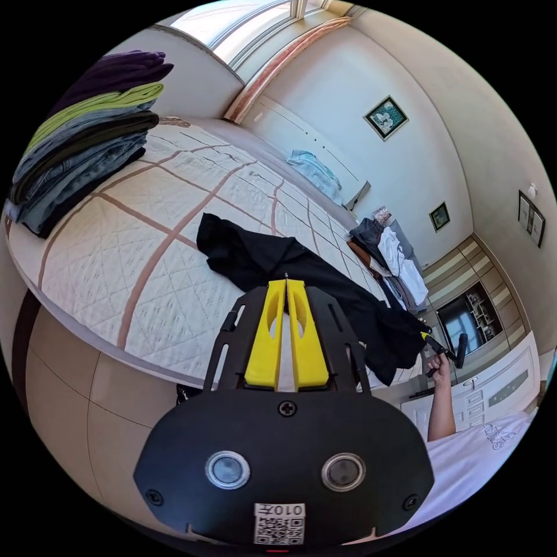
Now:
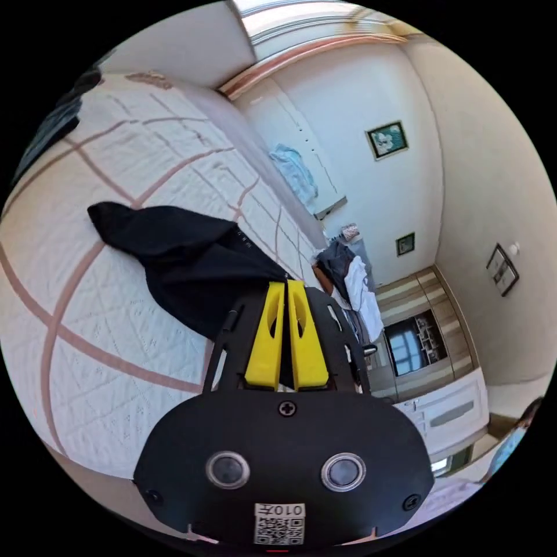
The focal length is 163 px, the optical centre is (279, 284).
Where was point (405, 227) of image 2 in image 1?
[434, 199]
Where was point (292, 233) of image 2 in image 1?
[322, 217]
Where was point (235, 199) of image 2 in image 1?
[271, 192]
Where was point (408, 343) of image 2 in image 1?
[464, 325]
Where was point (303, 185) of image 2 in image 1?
[324, 181]
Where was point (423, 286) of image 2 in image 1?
[468, 258]
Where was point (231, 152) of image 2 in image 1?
[256, 164]
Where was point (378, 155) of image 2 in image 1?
[383, 135]
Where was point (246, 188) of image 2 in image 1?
[277, 186]
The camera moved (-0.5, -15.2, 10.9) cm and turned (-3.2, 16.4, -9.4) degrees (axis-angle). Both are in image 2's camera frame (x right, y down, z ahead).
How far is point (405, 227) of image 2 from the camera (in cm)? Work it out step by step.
In image 1: (434, 199)
Lens distortion: too large to triangulate
Depth by eye ≈ 231.0 cm
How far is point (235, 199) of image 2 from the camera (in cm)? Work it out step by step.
In image 1: (271, 192)
Lens distortion: too large to triangulate
Depth by eye ≈ 40.9 cm
